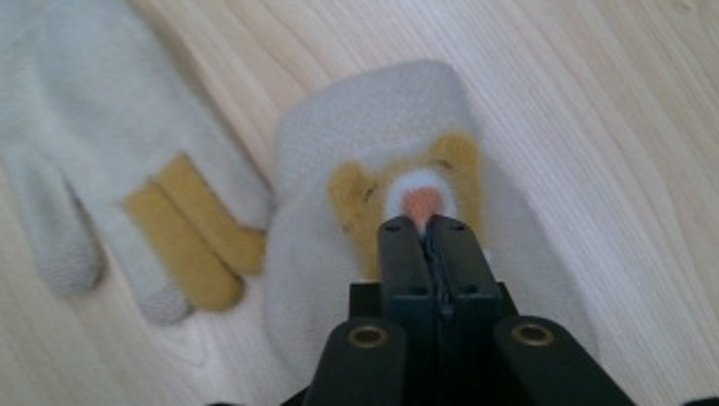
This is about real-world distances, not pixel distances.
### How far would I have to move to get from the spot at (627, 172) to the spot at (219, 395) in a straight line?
8.9 in

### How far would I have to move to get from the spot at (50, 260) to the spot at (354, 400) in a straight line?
8.6 in

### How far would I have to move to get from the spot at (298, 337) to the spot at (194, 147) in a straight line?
3.8 in

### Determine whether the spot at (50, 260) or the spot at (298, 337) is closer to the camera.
the spot at (298, 337)

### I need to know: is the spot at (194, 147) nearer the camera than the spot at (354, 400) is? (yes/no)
no

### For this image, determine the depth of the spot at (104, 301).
8.9 in

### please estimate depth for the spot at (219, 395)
8.8 in

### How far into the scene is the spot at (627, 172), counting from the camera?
9.5 in

